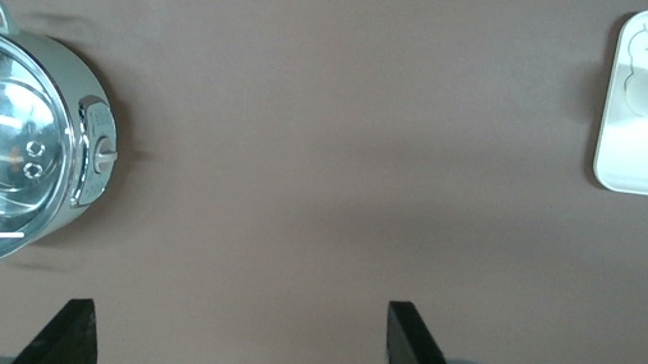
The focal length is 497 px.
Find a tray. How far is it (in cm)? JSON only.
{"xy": [626, 163], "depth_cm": 60.6}
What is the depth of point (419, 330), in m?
0.131
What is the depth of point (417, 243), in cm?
63.0
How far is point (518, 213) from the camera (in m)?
0.624
